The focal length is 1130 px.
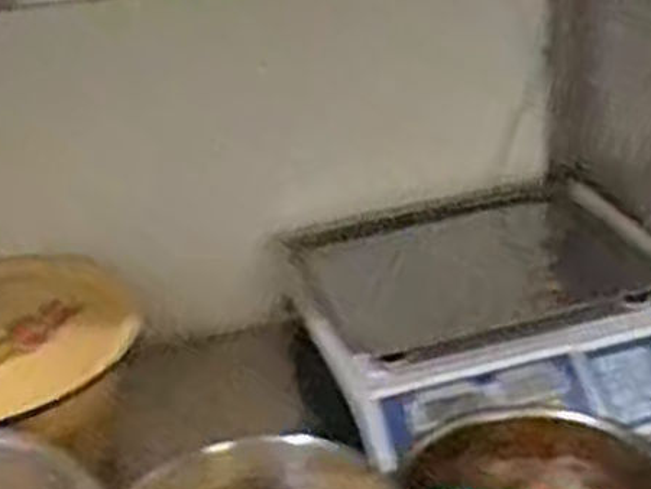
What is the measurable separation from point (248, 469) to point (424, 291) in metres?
0.43

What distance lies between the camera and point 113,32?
0.87m

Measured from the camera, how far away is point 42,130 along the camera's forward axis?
32.98 inches

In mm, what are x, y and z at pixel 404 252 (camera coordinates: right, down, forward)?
(79, 8, 1131)

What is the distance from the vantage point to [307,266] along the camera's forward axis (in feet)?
3.63

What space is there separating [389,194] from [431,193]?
0.04 metres

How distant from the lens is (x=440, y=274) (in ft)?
3.77

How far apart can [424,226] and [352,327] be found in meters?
0.13

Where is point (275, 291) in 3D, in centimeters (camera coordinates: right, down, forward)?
(-4.8, 4.5, 110.5)

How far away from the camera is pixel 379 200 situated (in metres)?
1.10

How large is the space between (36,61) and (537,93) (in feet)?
1.67

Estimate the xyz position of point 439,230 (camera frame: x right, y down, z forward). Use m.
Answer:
(0.114, -0.014, 1.135)

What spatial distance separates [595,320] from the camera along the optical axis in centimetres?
101.5

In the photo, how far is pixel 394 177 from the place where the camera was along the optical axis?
1095 mm

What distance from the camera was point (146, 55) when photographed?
0.91 m

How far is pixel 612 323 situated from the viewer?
100.1 centimetres

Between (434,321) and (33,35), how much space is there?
54.1cm
